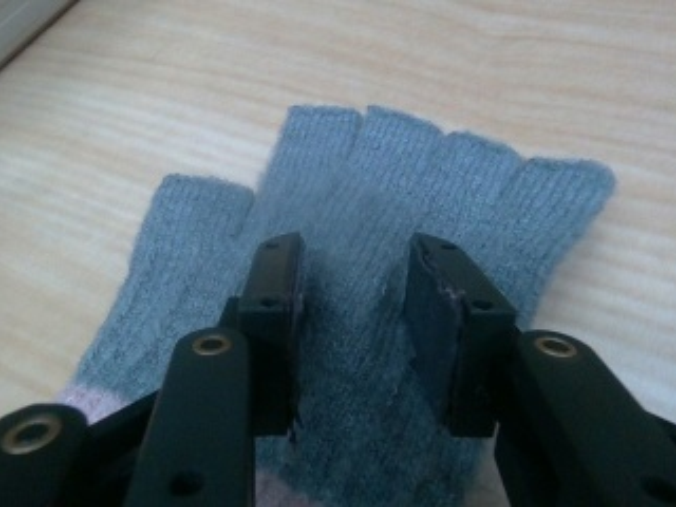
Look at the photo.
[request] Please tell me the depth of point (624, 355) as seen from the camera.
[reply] The camera is 10.8 cm from point (624, 355).
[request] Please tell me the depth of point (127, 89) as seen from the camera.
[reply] The camera is 16.7 cm from point (127, 89).
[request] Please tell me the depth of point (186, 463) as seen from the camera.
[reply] The camera is 4.8 cm from point (186, 463).
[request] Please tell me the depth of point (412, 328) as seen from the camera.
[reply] The camera is 9.1 cm from point (412, 328).
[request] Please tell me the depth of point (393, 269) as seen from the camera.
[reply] The camera is 10.0 cm from point (393, 269).
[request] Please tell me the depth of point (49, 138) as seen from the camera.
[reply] The camera is 15.6 cm from point (49, 138).
